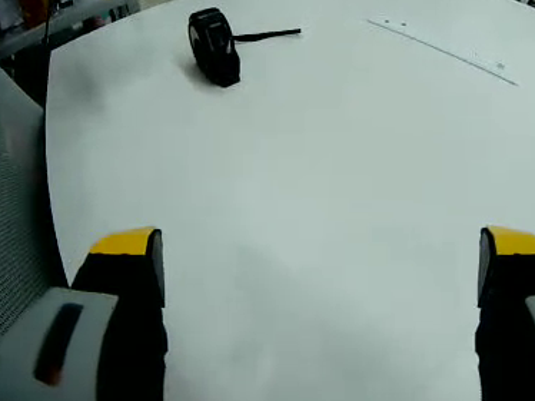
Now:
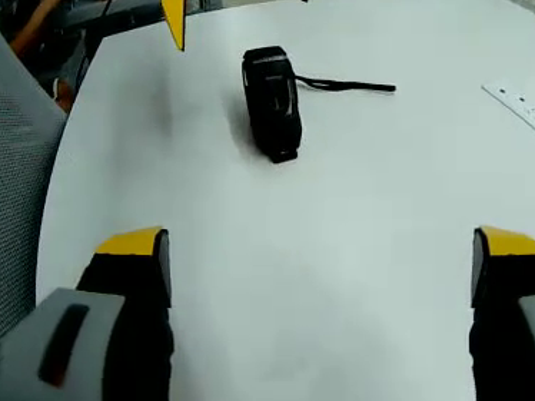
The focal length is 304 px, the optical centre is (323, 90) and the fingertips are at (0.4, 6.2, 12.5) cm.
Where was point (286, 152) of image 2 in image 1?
[231, 76]
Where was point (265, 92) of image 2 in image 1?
[211, 35]
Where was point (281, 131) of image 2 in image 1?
[225, 61]
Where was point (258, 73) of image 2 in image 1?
[203, 25]
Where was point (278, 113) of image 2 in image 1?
[221, 49]
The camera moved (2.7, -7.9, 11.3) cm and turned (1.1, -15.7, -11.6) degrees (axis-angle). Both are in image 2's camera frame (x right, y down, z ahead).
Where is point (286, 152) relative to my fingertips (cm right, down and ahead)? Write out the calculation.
In image 1: (231, 76)
Lens distortion: small
Without the rotation = (231, 76) rotated by (-1.1, 15.7, 11.6) degrees = (320, 73)
Parallax in y = 73 - 152 = -79 px
Pixels from centre = 73 - 90 = -17 px
Depth = (focal length * move down - pixels from centre * move ahead) / parallax = (304 * (-7.9) - (-17) * 11.3) / (-79) = (-2401.6 - (-192.1)) / (-79) = -2209.5 / (-79) = 28.0 cm
Right of the camera = (x - centre x) * depth / focal length = (286 - 323) * 28.0 / 304 = -3.4 cm
Down from the camera = (y - centre y) * depth / focal length = (152 - 90) * 28.0 / 304 = 5.7 cm
Offset = (right, down, depth) - fingertips = (-3.4, 5.7, 28.0) - (0.4, 6.2, 12.5) = (-3.8, -0.5, 15.5) cm
Is that point where the fingertips would close? no
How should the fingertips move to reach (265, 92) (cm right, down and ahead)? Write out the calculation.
In image 1: (211, 35)
Lens distortion: too large to triangulate
Estimated depth: about 26.3 cm
Right of the camera = (x - centre x) * depth / focal length = (265 - 323) * 26.3 / 304 = -5.0 cm
Down from the camera = (y - centre y) * depth / focal length = (92 - 90) * 26.3 / 304 = 0.2 cm
Offset = (right, down, depth) - fingertips = (-5.0, 0.2, 26.3) - (0.4, 6.2, 12.5) = (-5.4, -6.0, 13.8) cm
Is that point where the fingertips would close? no
